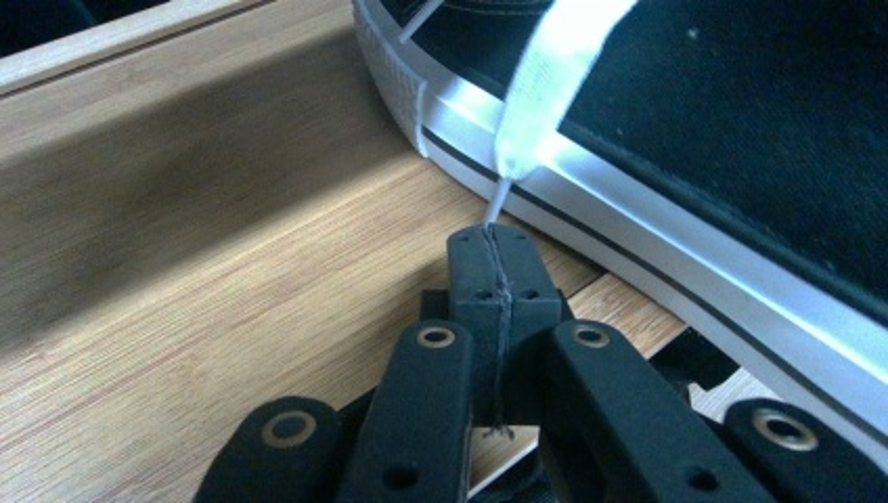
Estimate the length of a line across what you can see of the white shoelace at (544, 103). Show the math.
Real size ≈ 1.4 cm
Edges: (511, 84), (564, 114)
Apparent size = √((564 − 511)² + (114 − 84)²) = 61 px
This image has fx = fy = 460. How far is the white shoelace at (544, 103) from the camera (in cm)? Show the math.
Depth = focal length × real size / apparent size = 460 × 1.4 / 61 = 10.6 cm
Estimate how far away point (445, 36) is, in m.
0.13
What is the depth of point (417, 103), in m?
0.13
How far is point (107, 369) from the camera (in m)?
0.11
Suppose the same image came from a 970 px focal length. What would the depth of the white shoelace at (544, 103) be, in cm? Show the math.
Depth = focal length × real size / apparent size = 970 × 1.4 / 61 = 22.3 cm
